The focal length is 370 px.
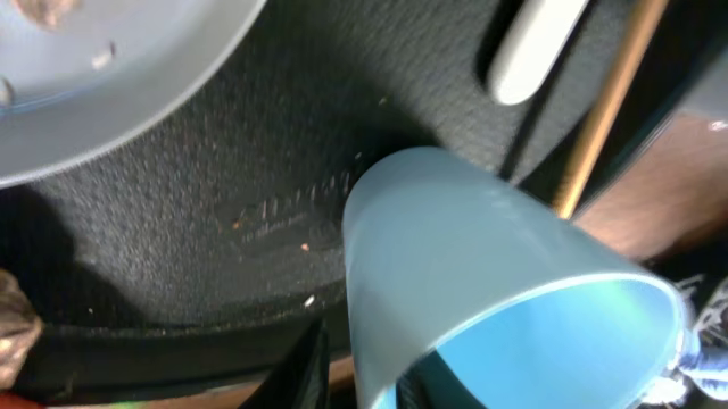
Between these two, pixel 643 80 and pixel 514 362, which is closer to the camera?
pixel 514 362

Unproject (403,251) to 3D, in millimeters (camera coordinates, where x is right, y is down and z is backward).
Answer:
(10, 12, -93)

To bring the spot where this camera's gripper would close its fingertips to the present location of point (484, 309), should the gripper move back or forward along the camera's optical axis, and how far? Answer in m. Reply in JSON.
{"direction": "back", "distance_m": 0.025}

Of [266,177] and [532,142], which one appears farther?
[532,142]

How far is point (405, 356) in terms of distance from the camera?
7.4 cm

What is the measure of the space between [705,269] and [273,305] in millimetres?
298

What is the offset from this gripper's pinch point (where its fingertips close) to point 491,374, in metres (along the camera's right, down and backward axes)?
(0.043, 0.023, -0.027)

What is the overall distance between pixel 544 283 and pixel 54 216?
13.8 cm

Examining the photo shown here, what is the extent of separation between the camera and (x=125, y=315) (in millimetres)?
142

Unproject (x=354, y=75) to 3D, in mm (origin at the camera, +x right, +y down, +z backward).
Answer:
(-3, -42, -118)

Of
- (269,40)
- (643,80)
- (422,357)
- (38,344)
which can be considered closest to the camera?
(422,357)

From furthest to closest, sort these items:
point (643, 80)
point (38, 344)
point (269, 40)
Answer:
point (643, 80) > point (38, 344) > point (269, 40)

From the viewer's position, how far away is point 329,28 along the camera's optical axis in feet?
0.356

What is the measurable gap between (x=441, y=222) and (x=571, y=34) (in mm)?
95

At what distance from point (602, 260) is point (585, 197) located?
0.327 ft

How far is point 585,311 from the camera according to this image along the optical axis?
0.359 feet

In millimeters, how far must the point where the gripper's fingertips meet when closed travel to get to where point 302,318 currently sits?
85

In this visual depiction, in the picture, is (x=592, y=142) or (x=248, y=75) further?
(x=592, y=142)

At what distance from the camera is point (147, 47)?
0.093 meters

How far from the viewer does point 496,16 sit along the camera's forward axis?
122mm

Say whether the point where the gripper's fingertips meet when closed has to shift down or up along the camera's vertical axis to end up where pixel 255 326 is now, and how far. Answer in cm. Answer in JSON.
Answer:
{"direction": "down", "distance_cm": 2.1}

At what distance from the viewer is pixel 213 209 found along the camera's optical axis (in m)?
0.129

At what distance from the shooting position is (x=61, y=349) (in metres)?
0.133

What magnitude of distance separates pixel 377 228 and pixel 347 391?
0.524 ft

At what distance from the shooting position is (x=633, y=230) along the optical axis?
233 mm

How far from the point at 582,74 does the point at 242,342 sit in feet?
0.596

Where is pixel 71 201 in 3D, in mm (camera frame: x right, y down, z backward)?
(-90, -1, -112)
